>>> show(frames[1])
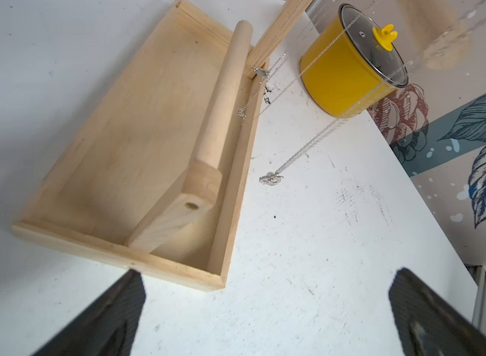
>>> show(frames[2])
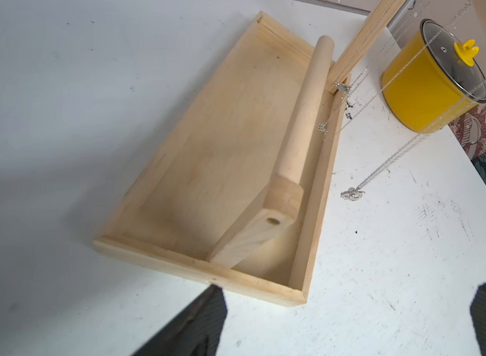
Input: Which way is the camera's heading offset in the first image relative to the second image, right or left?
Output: right
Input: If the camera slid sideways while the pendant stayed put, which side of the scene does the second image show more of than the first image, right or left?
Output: left
